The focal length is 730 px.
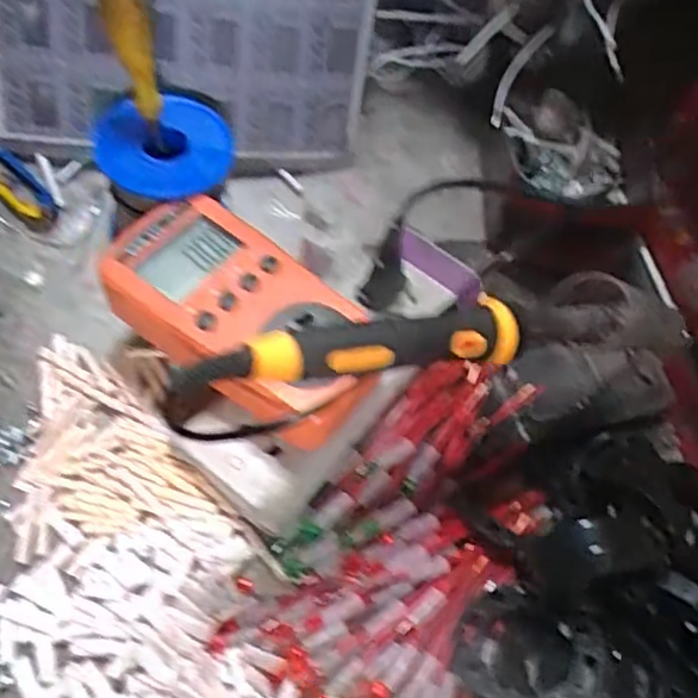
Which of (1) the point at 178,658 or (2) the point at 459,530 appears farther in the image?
(2) the point at 459,530

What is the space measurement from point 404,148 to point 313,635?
31.0 centimetres

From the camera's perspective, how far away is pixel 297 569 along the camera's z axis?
314 mm

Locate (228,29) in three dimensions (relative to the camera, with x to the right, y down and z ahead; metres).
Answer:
(-0.062, -0.165, 0.377)

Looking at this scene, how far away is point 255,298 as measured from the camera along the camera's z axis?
0.318 meters

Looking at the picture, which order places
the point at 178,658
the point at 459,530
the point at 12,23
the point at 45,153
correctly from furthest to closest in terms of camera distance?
the point at 45,153 → the point at 12,23 → the point at 459,530 → the point at 178,658

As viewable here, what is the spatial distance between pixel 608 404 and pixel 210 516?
21.0cm

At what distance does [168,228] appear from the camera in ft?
1.096

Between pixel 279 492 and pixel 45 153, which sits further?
pixel 45 153

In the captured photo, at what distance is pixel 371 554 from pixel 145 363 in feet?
0.467

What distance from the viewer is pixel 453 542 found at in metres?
0.332

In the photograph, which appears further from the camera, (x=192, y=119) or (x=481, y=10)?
(x=481, y=10)

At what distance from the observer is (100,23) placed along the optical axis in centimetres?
36.4

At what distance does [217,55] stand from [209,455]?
0.214 m

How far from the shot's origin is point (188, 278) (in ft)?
1.047

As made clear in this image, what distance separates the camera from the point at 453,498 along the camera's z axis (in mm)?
332

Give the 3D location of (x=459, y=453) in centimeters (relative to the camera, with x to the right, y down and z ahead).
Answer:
(5.2, 5.0, 34.7)

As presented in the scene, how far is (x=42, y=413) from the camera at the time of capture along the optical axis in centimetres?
33.7

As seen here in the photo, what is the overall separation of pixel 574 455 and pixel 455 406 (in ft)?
0.228

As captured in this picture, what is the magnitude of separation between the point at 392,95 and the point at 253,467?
0.947 ft

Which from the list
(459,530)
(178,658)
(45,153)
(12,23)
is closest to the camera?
(178,658)

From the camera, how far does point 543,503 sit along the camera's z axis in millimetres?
353

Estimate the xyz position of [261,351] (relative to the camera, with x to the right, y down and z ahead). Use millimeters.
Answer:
(-29, 1, 239)
